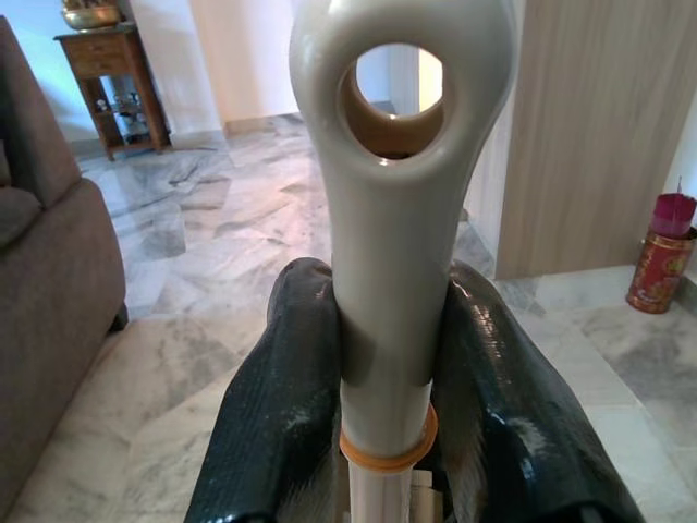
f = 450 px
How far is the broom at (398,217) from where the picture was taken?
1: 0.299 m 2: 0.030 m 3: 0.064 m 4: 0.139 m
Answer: 3
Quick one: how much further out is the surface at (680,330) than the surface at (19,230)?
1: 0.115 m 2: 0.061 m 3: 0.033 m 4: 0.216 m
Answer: 4
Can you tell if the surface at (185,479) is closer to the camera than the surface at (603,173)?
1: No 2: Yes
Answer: 2
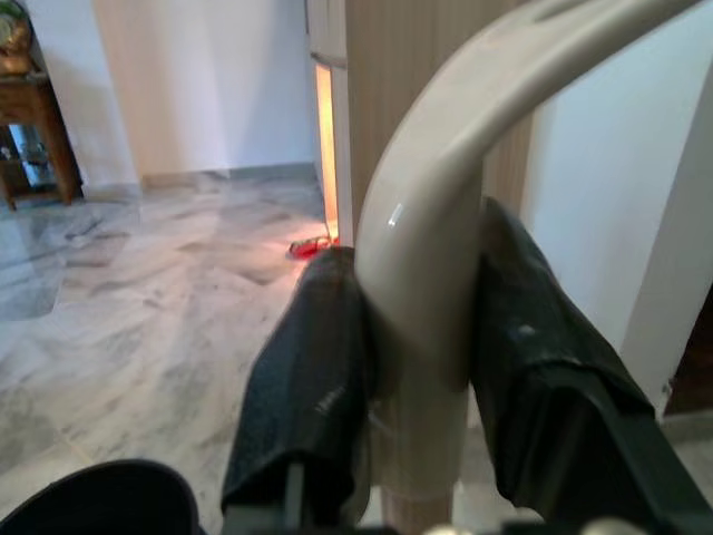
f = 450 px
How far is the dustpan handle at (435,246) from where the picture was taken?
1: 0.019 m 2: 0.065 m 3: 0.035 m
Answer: 2
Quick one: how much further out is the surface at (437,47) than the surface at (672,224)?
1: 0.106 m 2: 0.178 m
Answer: 2
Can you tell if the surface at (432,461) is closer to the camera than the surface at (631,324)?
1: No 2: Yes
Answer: 2
